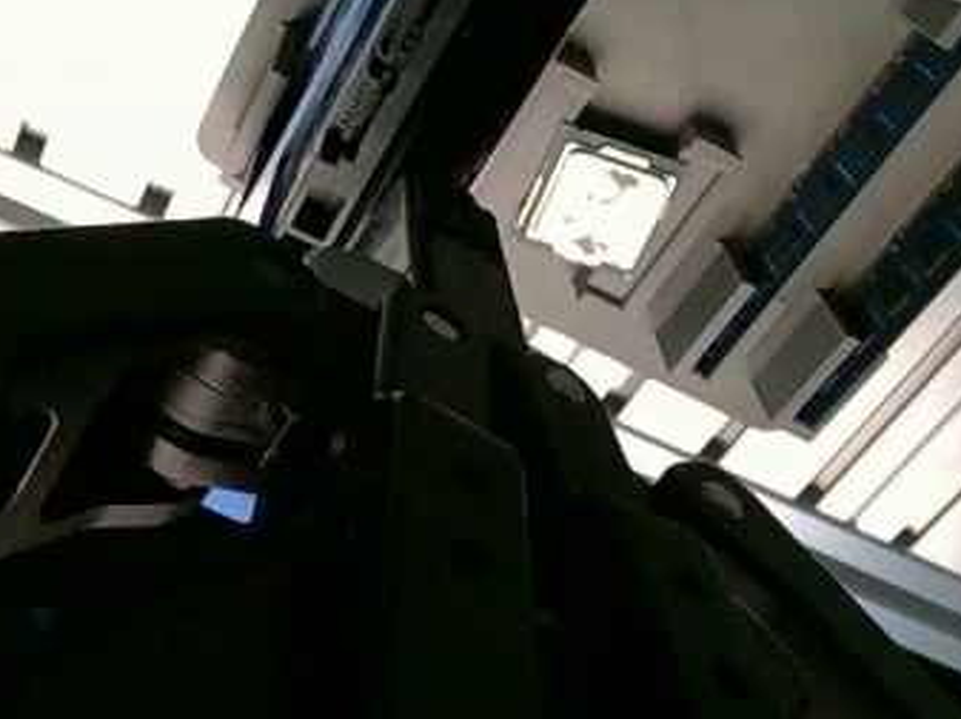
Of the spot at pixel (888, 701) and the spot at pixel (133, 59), the spot at pixel (888, 701) is higher.
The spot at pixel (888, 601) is 0.000 m above the table.
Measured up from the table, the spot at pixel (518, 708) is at 0.255 m.
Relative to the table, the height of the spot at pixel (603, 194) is 0.018 m.
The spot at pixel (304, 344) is 0.209 m above the table.
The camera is 0.306 m above the table.
